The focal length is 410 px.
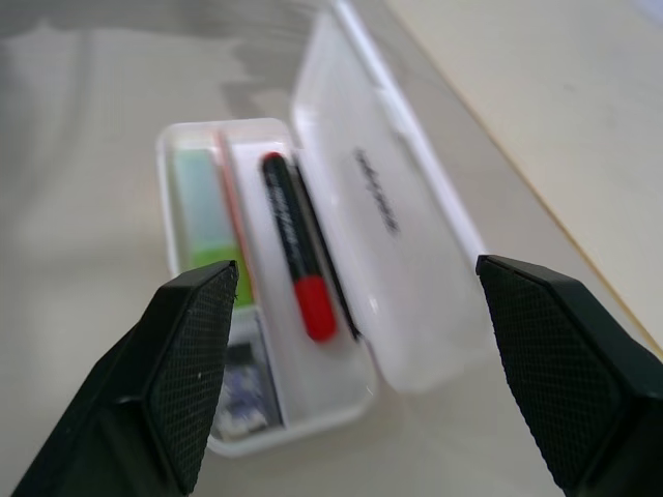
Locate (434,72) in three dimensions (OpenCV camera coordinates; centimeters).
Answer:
(9.9, -16.0, 37.1)

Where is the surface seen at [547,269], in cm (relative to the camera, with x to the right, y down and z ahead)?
(4.5, 0.4, 8.2)

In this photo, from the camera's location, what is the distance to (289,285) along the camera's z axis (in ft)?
0.725

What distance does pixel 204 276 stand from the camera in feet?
0.278

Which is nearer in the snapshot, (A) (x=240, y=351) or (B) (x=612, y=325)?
(B) (x=612, y=325)

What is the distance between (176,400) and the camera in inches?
2.50

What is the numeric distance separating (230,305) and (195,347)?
0.028 meters

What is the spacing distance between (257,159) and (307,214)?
0.059m

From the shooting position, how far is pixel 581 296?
71 millimetres

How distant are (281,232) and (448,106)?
0.702 ft

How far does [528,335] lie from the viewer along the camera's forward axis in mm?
78

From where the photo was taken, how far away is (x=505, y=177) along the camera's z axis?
1.014 ft

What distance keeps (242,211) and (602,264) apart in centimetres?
24.3

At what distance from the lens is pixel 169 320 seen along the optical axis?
67 millimetres

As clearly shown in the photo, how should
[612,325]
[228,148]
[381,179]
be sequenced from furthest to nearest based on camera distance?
[228,148] → [381,179] → [612,325]

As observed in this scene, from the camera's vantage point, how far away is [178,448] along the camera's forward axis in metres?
0.064

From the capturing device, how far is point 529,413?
0.251 feet

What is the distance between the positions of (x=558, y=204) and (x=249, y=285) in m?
0.239

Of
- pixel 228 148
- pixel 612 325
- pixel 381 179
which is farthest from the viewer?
pixel 228 148

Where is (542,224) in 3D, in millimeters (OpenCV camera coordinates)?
(154, -17, 288)

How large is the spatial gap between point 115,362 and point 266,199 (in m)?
0.196

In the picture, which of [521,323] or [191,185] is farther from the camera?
[191,185]

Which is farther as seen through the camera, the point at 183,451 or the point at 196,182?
the point at 196,182
